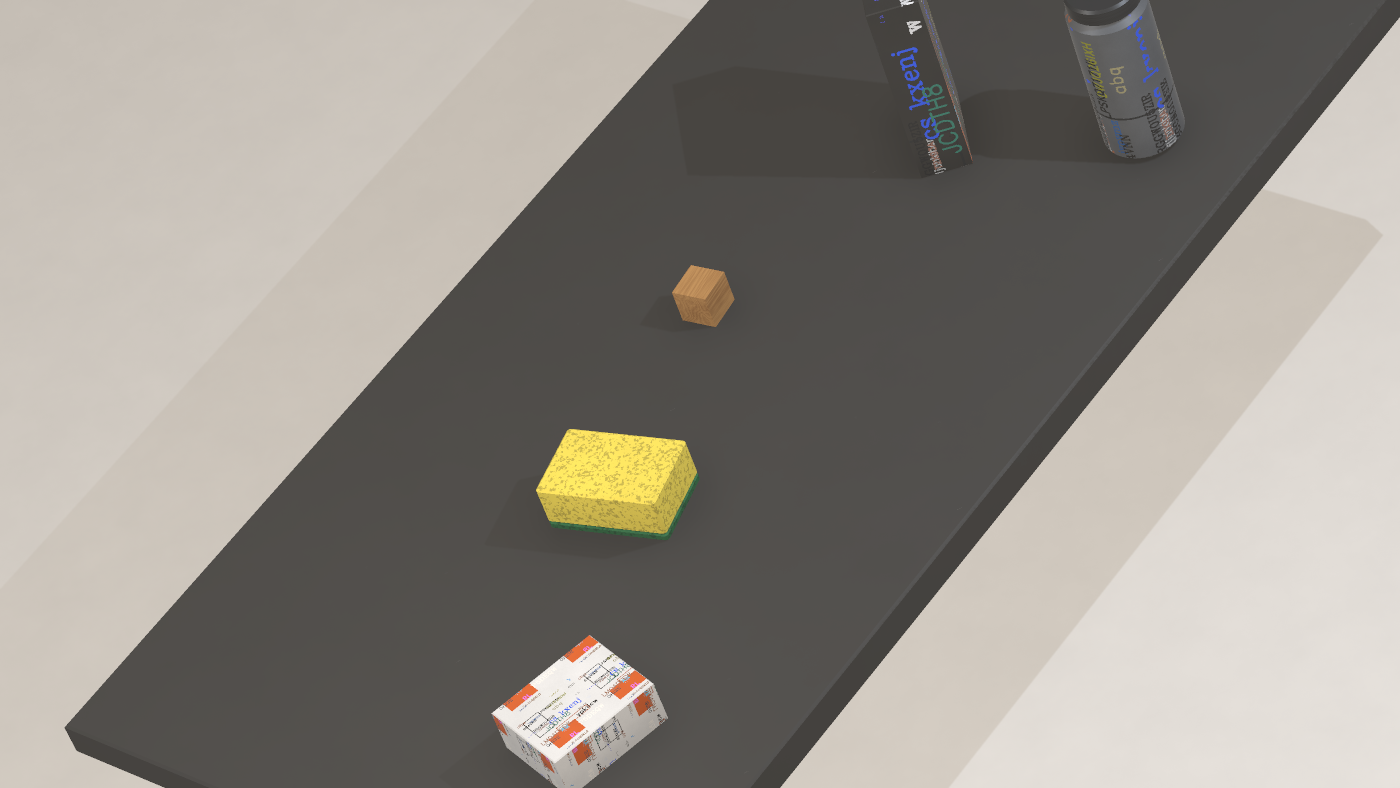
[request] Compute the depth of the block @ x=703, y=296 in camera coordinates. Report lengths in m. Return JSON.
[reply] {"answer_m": 4.43}
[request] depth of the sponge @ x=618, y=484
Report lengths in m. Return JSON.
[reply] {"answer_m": 4.30}
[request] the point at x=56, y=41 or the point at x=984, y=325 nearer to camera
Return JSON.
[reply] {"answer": "point at x=984, y=325"}
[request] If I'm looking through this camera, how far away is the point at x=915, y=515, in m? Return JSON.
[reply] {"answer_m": 4.25}
